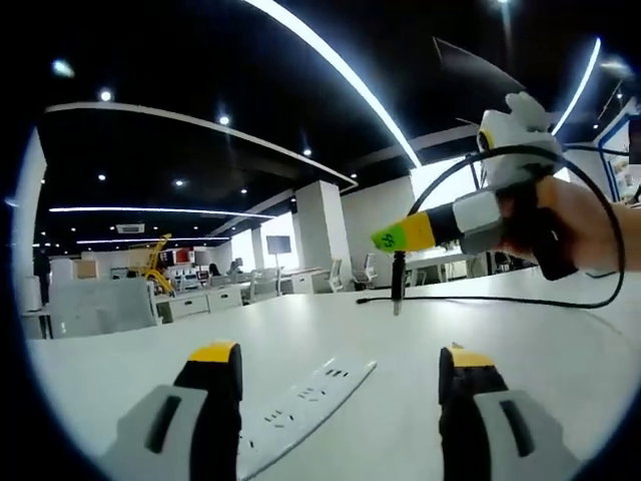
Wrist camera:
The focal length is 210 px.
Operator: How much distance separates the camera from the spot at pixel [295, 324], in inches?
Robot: Its depth is about 17.6 in.
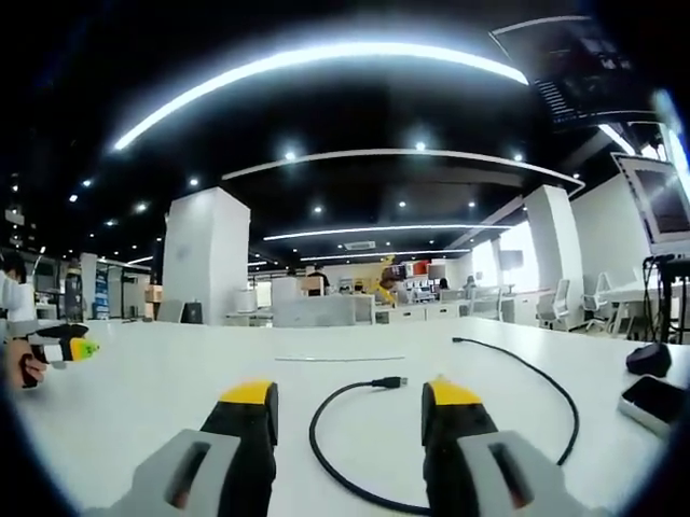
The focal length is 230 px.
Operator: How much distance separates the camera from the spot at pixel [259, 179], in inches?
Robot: Its depth is about 131.8 in.
